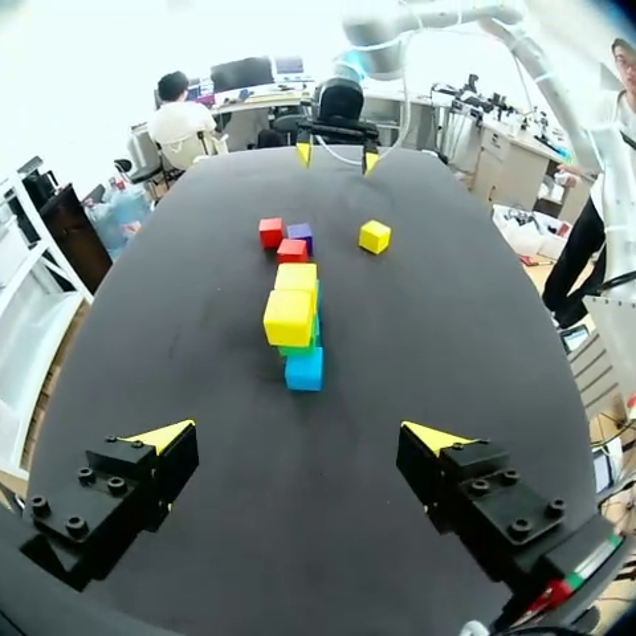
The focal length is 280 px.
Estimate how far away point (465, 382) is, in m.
0.239
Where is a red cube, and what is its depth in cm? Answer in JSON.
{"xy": [270, 225], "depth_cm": 36.4}
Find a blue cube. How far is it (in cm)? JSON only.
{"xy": [302, 371], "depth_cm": 23.0}
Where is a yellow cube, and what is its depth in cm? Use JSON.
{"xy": [288, 318], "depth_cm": 19.0}
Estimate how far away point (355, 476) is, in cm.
20.0
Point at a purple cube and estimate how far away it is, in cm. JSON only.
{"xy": [300, 232], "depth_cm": 34.8}
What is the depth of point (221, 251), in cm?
38.9
